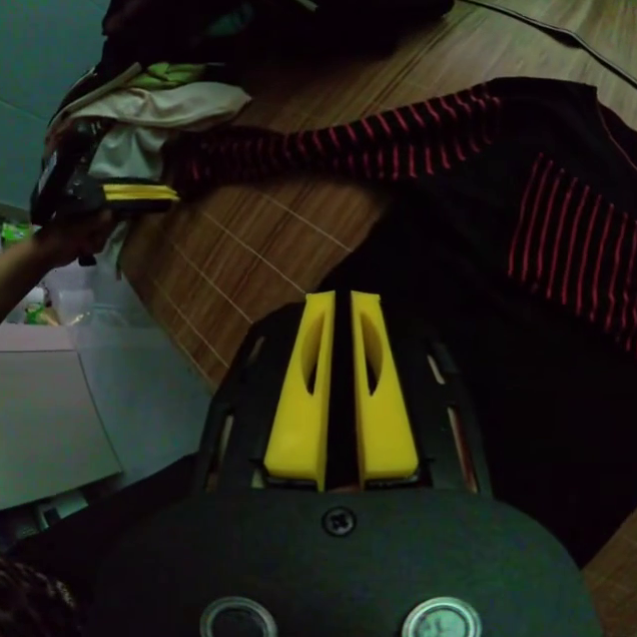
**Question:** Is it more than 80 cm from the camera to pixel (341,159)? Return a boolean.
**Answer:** false

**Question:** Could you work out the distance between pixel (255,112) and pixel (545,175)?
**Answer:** about 47.8 cm

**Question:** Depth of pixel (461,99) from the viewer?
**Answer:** about 28.4 cm

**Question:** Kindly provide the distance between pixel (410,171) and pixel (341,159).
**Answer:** about 9.4 cm

